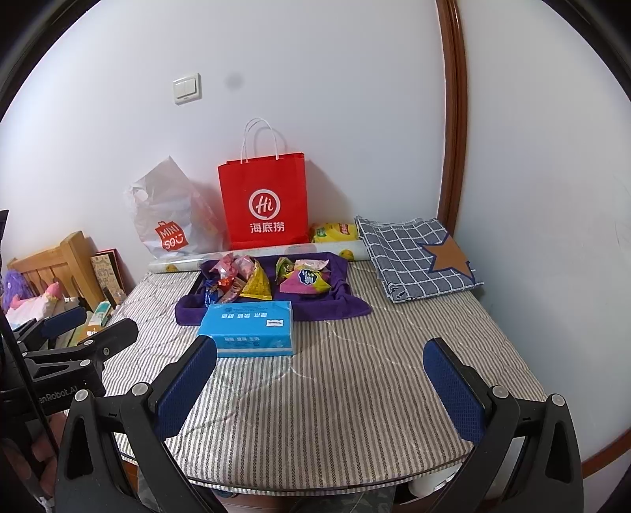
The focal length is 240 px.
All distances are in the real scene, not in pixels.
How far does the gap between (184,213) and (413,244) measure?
62.5cm

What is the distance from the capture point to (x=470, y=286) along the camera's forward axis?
50.2 centimetres

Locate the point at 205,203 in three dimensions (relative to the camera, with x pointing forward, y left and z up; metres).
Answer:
(0.637, 0.334, 0.191)

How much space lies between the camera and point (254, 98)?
539 mm

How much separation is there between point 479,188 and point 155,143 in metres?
0.990

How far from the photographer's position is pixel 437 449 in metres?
0.225

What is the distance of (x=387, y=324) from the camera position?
17.30 inches

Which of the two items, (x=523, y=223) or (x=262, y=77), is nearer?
(x=523, y=223)

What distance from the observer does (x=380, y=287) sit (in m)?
0.542

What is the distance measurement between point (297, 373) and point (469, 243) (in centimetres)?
63.2

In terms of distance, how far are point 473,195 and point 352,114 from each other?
1.399ft

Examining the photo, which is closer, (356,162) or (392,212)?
(356,162)

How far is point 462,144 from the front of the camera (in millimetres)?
581

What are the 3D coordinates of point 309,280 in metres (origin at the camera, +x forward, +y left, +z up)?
(0.479, 0.021, -0.023)

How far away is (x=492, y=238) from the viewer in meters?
0.537

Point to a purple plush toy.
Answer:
(16, 286)

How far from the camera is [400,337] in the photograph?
0.411 metres

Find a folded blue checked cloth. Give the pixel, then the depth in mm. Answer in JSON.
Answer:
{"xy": [414, 257], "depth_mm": 593}

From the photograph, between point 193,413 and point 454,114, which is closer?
point 193,413
